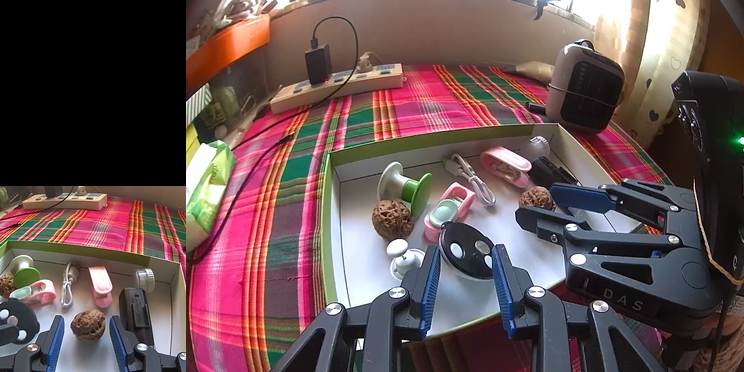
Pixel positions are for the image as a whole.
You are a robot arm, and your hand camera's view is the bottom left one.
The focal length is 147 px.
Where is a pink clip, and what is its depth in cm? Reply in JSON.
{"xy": [101, 287], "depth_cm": 13.8}
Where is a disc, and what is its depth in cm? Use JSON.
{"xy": [26, 322], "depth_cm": 12.7}
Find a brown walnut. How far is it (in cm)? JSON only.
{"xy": [88, 324], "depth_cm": 11.4}
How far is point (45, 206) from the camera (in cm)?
36.6
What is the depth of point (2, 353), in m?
0.122
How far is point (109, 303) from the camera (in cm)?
14.5
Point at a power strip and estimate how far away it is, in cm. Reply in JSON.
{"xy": [67, 202], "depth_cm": 33.9}
